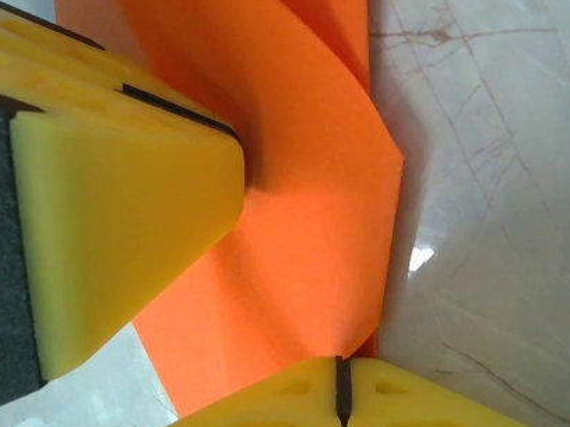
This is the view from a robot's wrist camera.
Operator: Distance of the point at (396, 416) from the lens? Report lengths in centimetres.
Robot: ~7 centimetres
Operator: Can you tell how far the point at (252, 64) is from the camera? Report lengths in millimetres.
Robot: ~87 millimetres
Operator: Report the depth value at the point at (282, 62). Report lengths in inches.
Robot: ~3 inches
